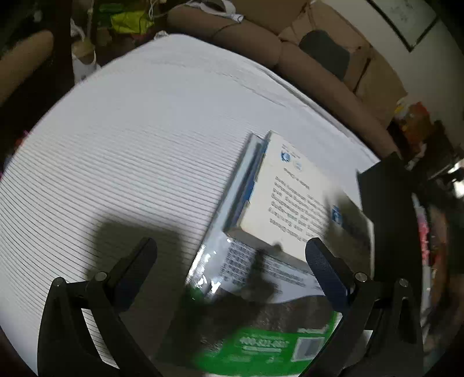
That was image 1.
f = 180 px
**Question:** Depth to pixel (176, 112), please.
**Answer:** 21.2cm.

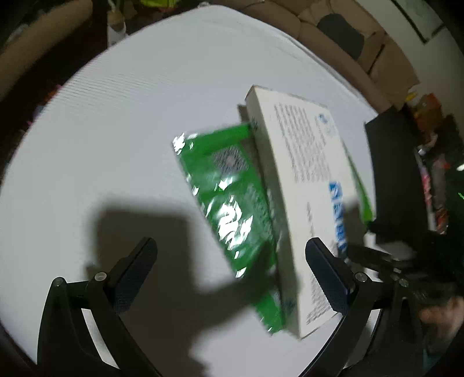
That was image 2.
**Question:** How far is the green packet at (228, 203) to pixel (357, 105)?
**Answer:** 54.0cm.

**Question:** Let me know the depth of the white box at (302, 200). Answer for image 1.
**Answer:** 19.0cm.

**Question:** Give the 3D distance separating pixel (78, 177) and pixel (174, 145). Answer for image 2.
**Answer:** 10.8cm.

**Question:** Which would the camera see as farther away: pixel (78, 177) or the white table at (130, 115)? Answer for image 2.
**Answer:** The white table at (130, 115).

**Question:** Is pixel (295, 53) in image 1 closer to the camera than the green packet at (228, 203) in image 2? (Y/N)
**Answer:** N.

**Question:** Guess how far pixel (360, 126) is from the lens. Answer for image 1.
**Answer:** 81.4cm.

